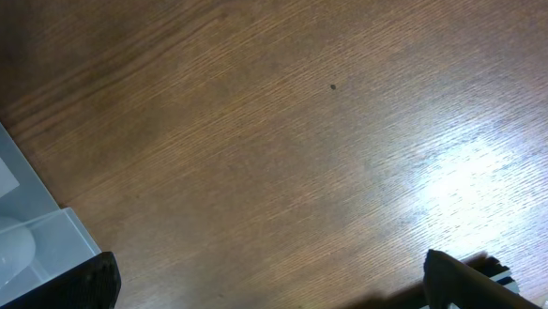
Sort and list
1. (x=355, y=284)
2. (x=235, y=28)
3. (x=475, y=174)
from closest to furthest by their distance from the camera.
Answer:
(x=235, y=28) → (x=475, y=174) → (x=355, y=284)

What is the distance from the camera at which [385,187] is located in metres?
0.288

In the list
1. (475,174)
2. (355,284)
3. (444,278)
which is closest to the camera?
(444,278)

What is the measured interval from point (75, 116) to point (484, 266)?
1.373ft

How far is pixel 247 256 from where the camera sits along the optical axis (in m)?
0.302

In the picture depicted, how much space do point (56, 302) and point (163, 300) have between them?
0.920 ft

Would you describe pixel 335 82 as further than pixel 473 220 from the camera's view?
No

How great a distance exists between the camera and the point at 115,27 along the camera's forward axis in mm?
265

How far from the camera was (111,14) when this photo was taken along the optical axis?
26.3 centimetres

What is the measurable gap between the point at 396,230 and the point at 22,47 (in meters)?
0.388

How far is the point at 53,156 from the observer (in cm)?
28.6

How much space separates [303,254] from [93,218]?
0.213 meters

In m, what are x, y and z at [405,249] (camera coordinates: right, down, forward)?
(0.128, 0.093, 0.299)

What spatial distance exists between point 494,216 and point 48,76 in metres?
0.438

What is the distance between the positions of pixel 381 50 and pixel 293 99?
86 mm

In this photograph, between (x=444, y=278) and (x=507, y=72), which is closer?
(x=444, y=278)

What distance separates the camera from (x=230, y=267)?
0.304 meters

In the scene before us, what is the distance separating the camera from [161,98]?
0.276 m

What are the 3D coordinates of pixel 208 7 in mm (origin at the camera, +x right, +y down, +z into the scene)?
(-56, -127, 262)

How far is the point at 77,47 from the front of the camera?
0.880 ft

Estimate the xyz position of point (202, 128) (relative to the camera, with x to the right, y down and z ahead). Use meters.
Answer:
(-0.066, -0.024, 0.280)

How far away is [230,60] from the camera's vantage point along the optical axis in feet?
0.883

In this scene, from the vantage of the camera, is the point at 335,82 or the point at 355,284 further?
the point at 355,284
